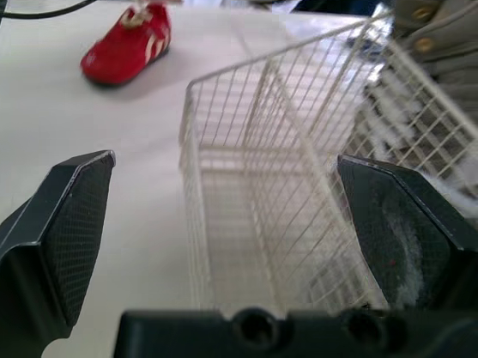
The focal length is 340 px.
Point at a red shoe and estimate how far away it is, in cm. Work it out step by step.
Pixel: (137, 40)
Edges: (112, 28), (148, 64)
Size in pixels = sqrt((148 - 112)^2 + (64 - 28)^2) = 51 px
Real size: about 6.7 cm
Depth = focal length * real size / size in pixels = 340 * 6.7 / 51 = 44.7 cm
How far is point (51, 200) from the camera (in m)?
0.066
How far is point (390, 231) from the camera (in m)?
0.074
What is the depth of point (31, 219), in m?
0.062
